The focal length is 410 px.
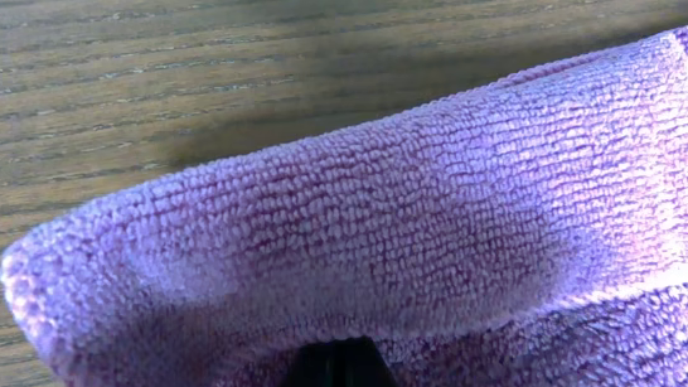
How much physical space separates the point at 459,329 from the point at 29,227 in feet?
0.342

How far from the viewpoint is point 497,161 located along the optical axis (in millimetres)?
83

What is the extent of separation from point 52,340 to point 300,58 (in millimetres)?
84

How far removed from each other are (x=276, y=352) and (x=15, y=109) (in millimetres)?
93

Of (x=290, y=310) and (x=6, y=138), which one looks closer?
(x=290, y=310)

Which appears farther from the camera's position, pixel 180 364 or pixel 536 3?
pixel 536 3

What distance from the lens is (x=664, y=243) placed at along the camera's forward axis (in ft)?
0.299

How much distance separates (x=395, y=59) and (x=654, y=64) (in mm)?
61

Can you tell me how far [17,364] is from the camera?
3.68 inches

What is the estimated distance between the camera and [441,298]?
0.260 ft

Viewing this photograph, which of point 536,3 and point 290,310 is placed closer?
point 290,310

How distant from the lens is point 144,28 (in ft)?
0.362

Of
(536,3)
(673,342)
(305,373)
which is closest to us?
(305,373)

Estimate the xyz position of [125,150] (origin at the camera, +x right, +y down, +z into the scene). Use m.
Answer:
(-0.056, -0.011, 0.104)

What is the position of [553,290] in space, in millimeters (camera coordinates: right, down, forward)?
(44, 20, 86)

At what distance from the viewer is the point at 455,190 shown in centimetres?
8.1

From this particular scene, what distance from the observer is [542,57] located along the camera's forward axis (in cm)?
11.5

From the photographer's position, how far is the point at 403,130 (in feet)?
0.271

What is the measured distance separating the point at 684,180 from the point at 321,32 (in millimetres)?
95

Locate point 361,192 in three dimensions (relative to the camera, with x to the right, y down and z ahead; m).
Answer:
(0.003, 0.000, 0.077)

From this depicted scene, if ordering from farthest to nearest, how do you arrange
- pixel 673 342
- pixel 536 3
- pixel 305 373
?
pixel 536 3 → pixel 673 342 → pixel 305 373

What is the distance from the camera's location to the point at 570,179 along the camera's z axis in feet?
0.281

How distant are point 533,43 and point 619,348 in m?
0.081
